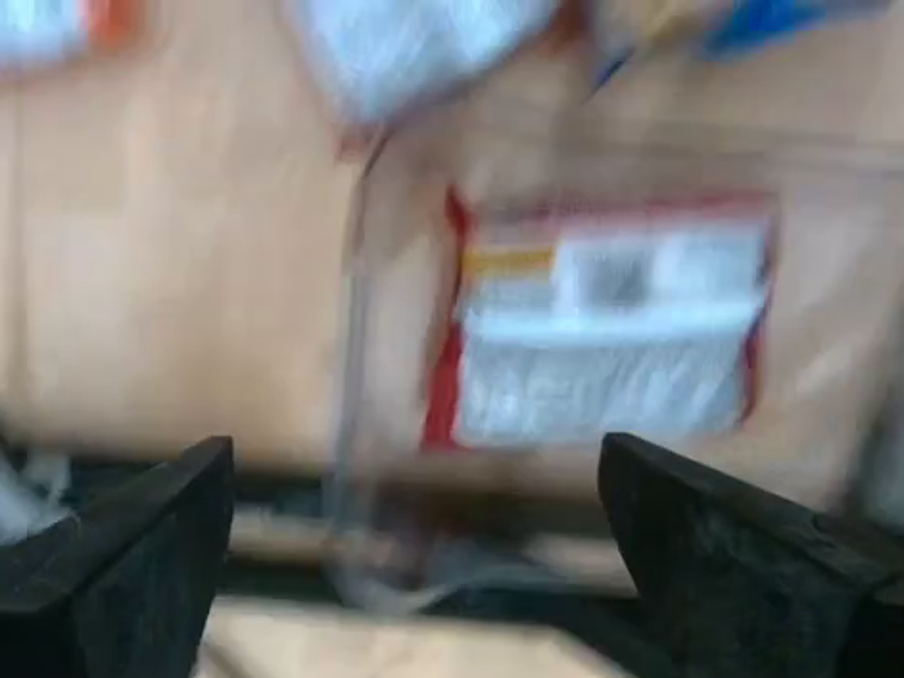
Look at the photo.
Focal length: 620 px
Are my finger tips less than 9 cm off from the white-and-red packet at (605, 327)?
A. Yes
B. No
B

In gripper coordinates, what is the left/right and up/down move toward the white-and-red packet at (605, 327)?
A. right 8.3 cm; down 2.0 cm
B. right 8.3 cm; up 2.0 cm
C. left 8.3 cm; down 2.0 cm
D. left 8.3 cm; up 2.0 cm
A

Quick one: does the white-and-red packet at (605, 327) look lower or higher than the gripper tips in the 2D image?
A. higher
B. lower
A

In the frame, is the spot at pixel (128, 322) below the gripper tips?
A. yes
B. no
B

